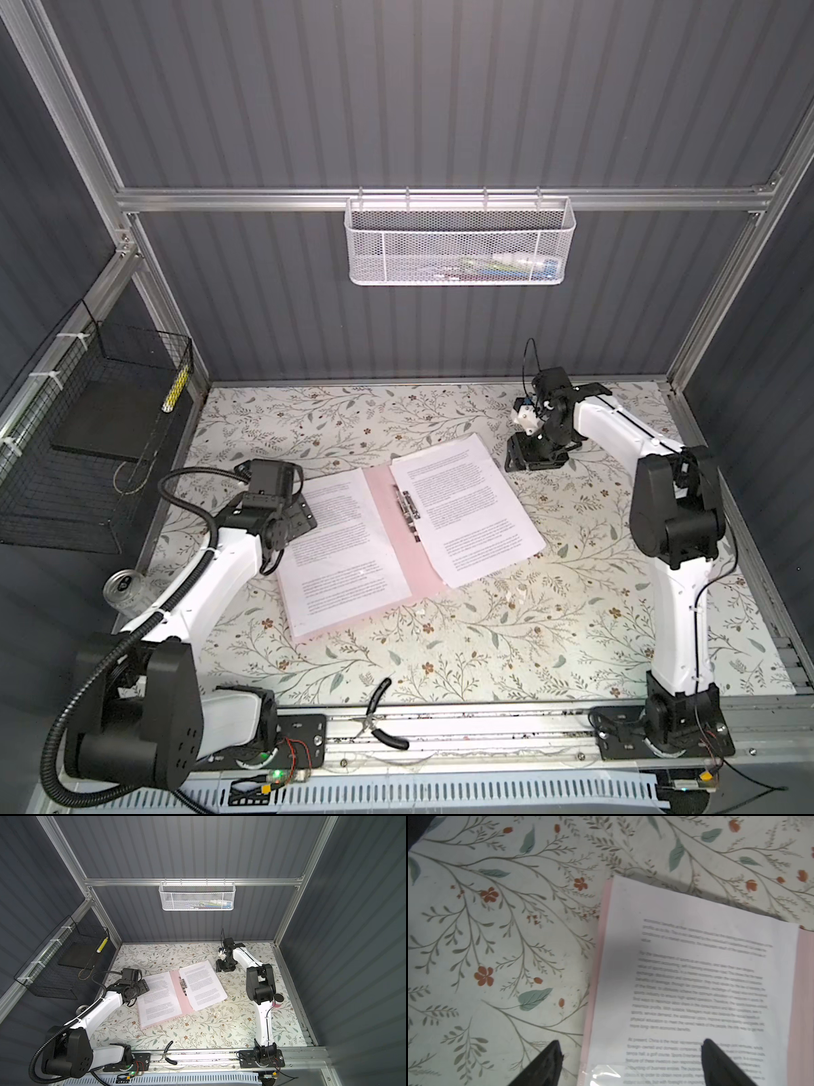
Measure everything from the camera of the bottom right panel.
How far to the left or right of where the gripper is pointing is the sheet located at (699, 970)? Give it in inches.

right by 3.0 in

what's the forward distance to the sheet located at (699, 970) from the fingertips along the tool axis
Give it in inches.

3.8 in

